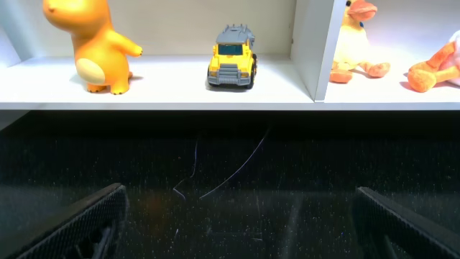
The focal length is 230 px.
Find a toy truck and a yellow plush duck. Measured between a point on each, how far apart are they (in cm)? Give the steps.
Toy truck: pixel (232, 68), depth ≈ 30.4 cm
Yellow plush duck: pixel (353, 47), depth ≈ 34.0 cm
Gap across the image ≈ 18.5 cm
Depth gap = 34.0 − 30.4 = 3.6 cm
Straight-line distance = √(gap across the image² + depth gap²) = √(18.5² + 3.6²) = 18.8 cm
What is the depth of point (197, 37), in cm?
43.5
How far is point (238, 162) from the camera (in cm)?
34.6
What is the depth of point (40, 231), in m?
0.066
